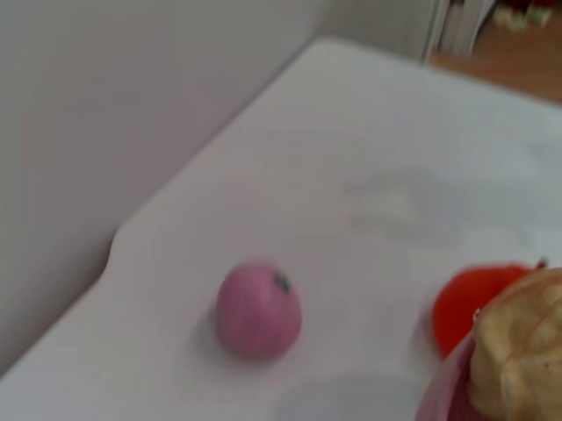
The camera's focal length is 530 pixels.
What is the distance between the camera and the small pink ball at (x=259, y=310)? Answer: 35.4 centimetres
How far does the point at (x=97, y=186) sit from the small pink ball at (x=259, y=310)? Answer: 16.8 centimetres
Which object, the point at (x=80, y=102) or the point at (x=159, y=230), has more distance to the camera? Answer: the point at (x=159, y=230)
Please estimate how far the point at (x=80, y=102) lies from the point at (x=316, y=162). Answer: 24.0 centimetres
